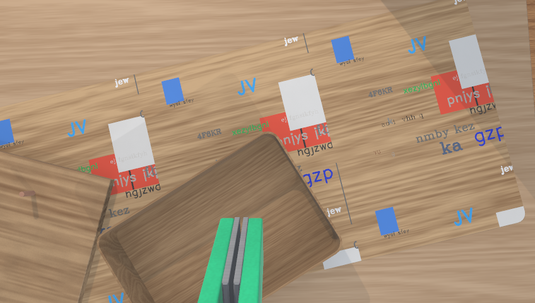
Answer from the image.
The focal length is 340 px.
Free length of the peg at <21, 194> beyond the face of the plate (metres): 0.015 m
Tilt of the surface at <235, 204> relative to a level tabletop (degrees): 0°
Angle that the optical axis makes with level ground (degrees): 87°
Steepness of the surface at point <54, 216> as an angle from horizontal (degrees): 0°
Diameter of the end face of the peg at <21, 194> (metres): 0.005 m
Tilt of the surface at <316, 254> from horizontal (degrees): 89°
